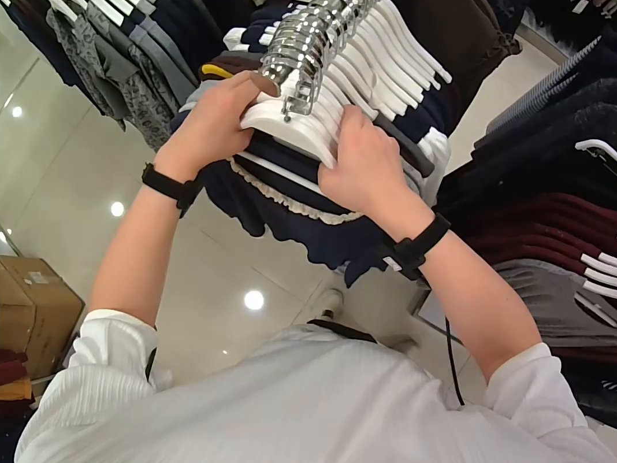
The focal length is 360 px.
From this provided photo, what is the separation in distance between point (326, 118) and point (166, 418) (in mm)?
340

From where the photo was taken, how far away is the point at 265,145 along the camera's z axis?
46.1 cm

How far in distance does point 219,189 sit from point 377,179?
0.346m

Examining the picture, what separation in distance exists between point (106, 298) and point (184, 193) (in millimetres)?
153

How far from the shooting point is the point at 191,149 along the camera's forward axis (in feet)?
1.262

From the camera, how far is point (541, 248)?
1.572ft

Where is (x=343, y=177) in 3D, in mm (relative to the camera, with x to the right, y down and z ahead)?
(40, -60, 399)

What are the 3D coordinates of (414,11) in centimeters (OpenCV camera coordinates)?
(17.5, -34.3, 46.8)

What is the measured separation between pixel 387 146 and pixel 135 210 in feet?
0.981

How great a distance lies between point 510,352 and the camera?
0.332 metres

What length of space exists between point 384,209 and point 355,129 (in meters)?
0.096

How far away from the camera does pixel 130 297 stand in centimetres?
34.5

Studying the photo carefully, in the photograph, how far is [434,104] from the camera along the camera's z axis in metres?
0.508

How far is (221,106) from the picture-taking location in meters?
0.384

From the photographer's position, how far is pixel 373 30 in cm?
43.1

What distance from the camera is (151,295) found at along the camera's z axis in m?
0.372

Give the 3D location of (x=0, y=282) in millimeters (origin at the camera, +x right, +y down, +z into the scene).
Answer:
(-1219, 250, 1016)
